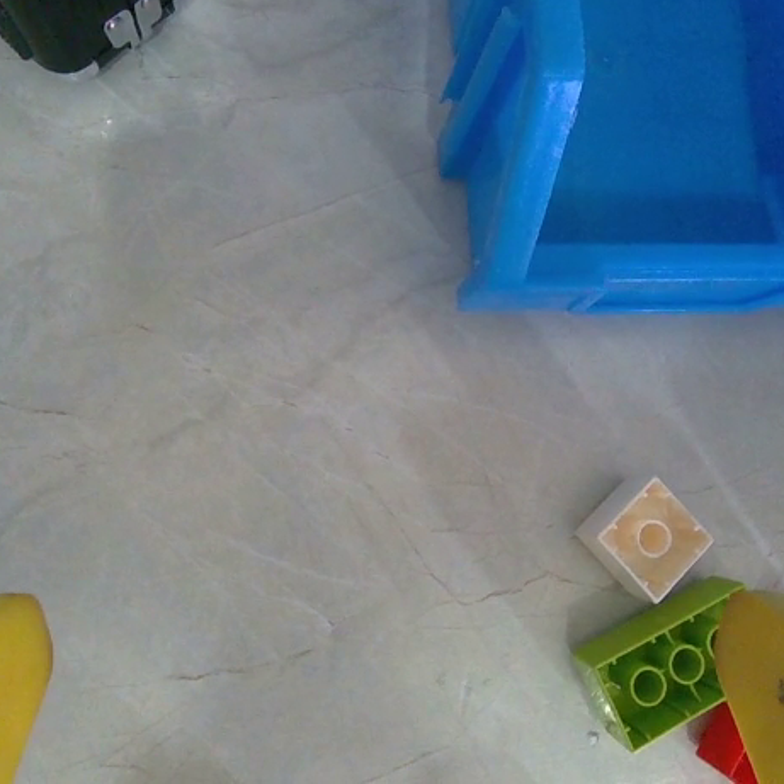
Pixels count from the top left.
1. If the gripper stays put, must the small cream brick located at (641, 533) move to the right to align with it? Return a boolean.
false
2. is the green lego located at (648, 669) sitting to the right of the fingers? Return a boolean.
true
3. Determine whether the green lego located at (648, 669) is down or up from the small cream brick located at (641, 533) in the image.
down
